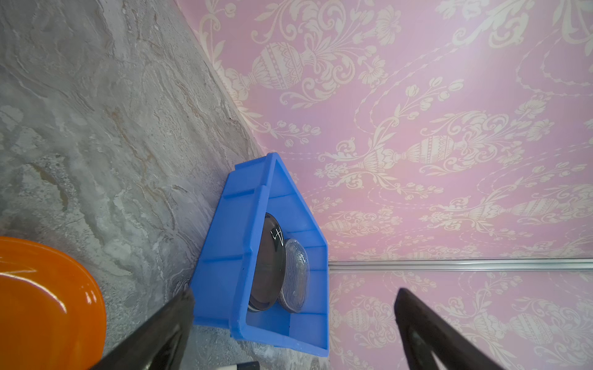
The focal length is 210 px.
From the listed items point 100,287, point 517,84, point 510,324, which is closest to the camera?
point 100,287

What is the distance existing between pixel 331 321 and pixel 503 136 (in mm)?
850

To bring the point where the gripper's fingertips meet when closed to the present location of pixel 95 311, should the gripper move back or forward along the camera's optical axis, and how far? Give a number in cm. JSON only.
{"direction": "forward", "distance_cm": 7.1}

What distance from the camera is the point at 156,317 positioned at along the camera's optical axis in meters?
0.076

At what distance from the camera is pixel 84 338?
161 mm

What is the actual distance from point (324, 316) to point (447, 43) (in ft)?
1.848

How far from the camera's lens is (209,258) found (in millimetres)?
273

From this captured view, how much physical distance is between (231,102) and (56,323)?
0.388 m

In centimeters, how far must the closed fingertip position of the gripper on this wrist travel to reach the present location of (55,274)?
18.1

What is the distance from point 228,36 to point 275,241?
0.366 m

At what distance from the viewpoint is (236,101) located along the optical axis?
46.0 centimetres

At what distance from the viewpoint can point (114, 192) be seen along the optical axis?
0.205 meters

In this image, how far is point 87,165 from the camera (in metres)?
0.188

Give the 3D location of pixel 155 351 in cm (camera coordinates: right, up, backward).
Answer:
(-4.8, -5.5, -7.1)

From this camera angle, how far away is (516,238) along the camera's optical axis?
0.706 m

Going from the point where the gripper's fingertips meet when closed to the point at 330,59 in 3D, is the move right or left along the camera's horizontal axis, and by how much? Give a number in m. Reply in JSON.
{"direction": "right", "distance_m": 0.067}

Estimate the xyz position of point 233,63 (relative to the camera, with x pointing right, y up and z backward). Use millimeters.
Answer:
(-119, 216, -404)

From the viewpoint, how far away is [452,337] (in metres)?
0.065

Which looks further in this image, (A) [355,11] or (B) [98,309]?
(A) [355,11]

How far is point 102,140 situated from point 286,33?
1.016ft

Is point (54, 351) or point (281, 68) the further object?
point (281, 68)

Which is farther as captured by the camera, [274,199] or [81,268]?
[274,199]

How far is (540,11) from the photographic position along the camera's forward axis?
30.4cm

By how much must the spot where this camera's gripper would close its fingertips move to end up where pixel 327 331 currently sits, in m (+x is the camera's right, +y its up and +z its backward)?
(0.074, -0.267, -0.374)

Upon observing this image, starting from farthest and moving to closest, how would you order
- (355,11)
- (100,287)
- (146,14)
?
1. (355,11)
2. (146,14)
3. (100,287)

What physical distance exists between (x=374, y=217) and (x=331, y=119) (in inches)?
15.62

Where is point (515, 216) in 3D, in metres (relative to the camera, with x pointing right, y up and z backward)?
(0.669, -0.099, -0.627)
